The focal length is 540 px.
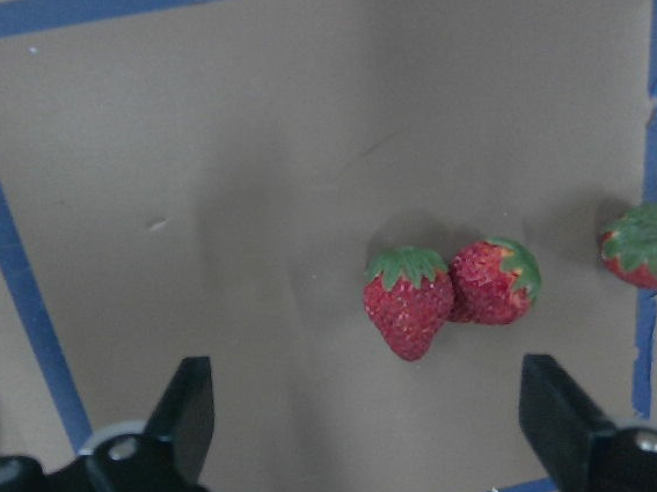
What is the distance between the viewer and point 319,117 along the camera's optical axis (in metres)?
0.18

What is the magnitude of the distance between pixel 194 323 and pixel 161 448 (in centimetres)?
9.7

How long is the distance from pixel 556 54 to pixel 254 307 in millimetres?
141

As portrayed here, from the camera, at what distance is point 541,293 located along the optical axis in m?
0.22

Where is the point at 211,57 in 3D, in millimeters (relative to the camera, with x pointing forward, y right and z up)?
(173, -38, 61)

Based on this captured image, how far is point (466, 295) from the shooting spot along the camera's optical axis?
0.632 ft

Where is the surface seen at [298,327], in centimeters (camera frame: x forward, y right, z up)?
(21.1, -1.2, -3.1)

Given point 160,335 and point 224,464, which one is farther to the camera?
point 224,464

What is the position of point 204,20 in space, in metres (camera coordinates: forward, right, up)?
(0.170, -0.039, 0.071)

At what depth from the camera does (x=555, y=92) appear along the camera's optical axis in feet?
0.63

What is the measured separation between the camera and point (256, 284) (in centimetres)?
20.2

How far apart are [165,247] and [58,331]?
51 mm

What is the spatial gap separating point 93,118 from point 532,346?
0.19 meters

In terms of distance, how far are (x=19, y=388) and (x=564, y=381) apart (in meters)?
0.19

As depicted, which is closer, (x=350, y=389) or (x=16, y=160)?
(x=16, y=160)

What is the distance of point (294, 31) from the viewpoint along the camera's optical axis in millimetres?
174

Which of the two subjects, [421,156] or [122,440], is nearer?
[122,440]

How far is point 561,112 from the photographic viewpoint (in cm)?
19.6

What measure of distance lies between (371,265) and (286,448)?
0.300 feet

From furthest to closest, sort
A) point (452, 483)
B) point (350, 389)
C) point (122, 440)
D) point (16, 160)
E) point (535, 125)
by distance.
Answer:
point (452, 483), point (350, 389), point (535, 125), point (16, 160), point (122, 440)

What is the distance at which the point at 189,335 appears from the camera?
0.20 meters

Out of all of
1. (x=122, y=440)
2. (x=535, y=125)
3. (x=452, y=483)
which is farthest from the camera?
(x=452, y=483)

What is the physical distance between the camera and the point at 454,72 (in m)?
0.19
